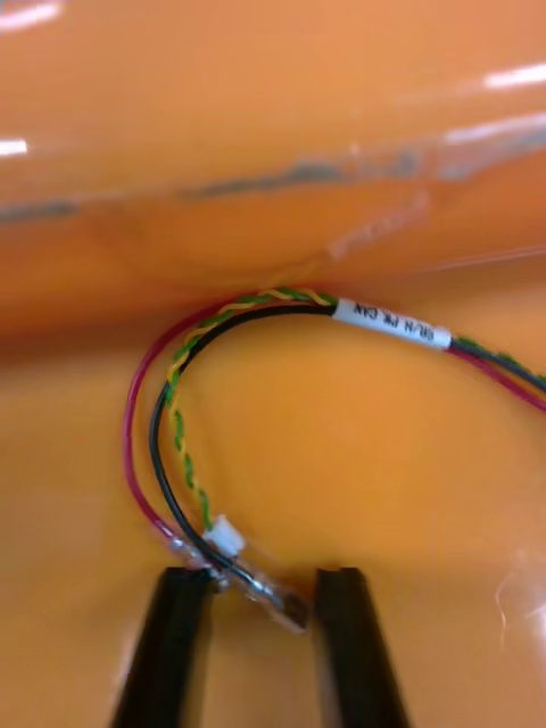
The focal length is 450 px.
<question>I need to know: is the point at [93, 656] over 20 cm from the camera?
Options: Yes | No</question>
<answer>No</answer>
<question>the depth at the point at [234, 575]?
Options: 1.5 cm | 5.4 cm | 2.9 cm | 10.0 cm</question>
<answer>10.0 cm</answer>
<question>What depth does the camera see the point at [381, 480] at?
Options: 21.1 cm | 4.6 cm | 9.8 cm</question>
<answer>9.8 cm</answer>
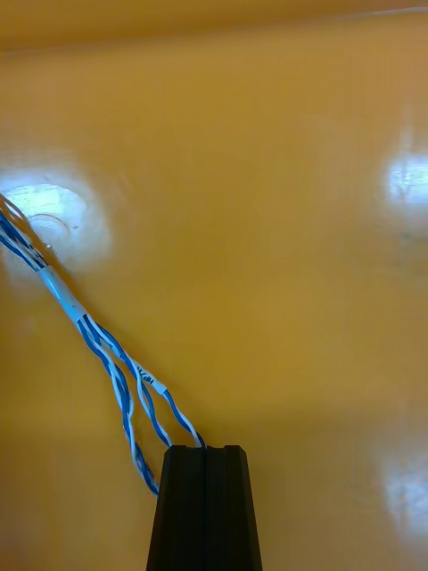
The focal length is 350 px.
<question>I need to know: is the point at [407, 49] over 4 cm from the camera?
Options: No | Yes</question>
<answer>Yes</answer>
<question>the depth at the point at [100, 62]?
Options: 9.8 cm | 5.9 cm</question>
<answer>9.8 cm</answer>
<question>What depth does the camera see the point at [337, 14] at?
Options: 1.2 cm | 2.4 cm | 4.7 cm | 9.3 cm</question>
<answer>9.3 cm</answer>
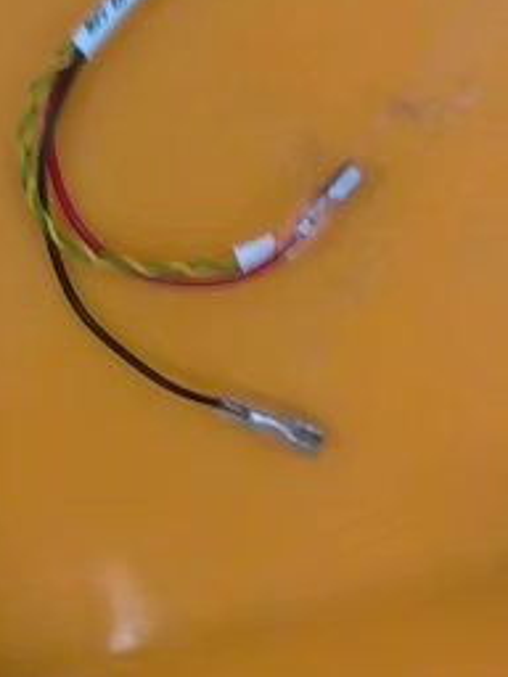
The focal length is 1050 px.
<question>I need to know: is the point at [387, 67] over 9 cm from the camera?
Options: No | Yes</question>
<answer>Yes</answer>
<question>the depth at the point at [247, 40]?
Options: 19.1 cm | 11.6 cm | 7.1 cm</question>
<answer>19.1 cm</answer>
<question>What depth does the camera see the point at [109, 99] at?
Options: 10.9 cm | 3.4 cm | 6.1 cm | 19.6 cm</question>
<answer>19.6 cm</answer>
